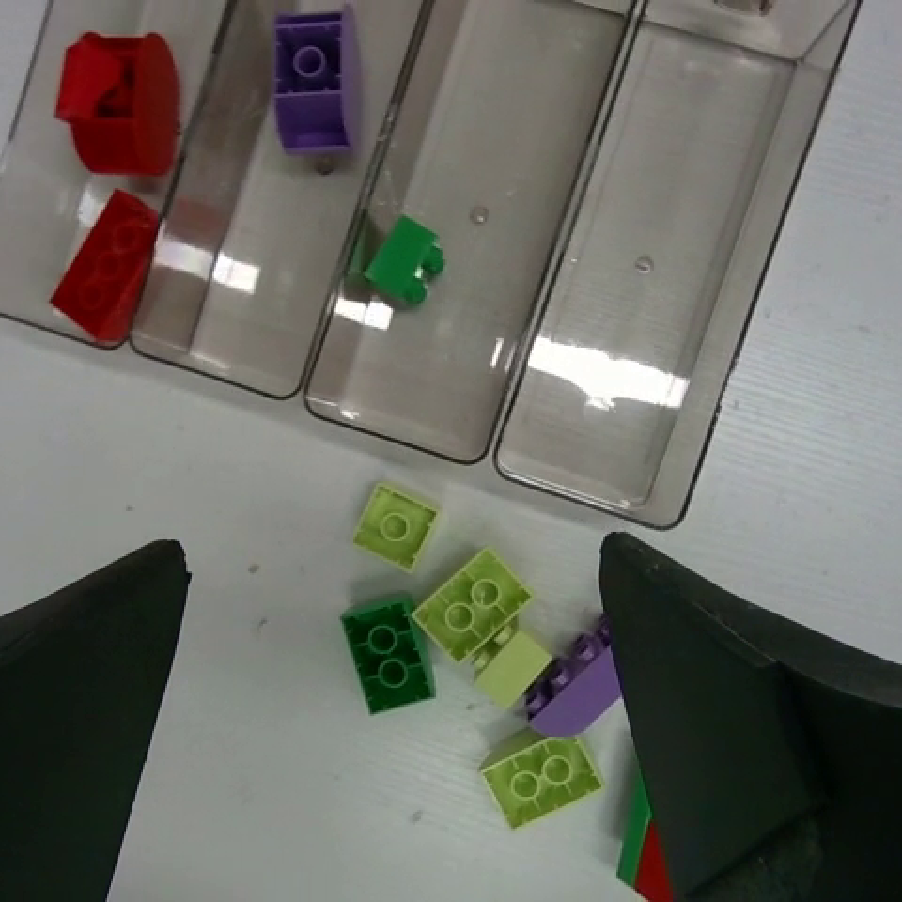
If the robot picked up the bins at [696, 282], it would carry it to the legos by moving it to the left in the frame.
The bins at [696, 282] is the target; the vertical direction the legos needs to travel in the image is up.
